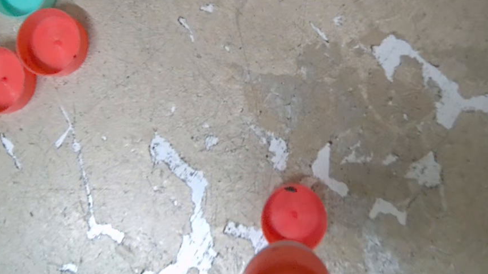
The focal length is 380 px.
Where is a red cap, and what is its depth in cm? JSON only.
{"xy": [293, 214], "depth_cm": 15.8}
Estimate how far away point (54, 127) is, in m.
0.164
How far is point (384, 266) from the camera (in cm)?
16.1
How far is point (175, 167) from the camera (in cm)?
16.3
